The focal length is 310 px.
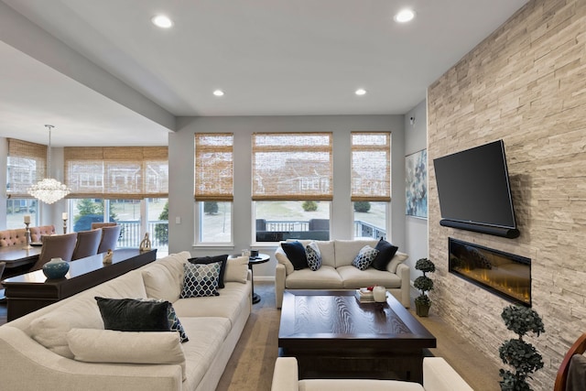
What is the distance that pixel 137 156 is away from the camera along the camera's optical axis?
6977mm

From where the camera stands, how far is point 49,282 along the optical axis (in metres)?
2.69

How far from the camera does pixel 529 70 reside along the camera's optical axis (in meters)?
2.35

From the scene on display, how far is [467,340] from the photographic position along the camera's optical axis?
3.16 metres

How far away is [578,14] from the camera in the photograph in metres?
1.93

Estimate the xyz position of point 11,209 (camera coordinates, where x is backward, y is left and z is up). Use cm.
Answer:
(-632, 579, -28)

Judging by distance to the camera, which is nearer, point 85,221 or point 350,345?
point 350,345

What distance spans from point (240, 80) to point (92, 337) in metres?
3.13

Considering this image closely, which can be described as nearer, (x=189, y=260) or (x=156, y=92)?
(x=189, y=260)

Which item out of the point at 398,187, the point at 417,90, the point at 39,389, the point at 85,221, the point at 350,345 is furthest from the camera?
the point at 85,221

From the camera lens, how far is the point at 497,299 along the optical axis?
2732 mm

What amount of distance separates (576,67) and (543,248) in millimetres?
1233

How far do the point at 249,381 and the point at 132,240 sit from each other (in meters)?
5.84

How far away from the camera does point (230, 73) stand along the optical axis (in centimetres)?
364

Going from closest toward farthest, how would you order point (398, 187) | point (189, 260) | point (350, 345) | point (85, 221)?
1. point (350, 345)
2. point (189, 260)
3. point (398, 187)
4. point (85, 221)

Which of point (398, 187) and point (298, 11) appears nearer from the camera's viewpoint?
point (298, 11)

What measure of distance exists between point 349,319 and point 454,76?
285 centimetres

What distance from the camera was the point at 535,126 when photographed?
7.52 feet

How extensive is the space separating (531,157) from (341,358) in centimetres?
213

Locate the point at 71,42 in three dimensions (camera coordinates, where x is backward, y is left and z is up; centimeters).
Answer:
(-287, 207, 143)

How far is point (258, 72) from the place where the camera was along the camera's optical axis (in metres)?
3.62

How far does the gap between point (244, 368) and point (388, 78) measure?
11.7ft

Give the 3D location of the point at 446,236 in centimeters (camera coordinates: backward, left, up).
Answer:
(-363, -181, -49)
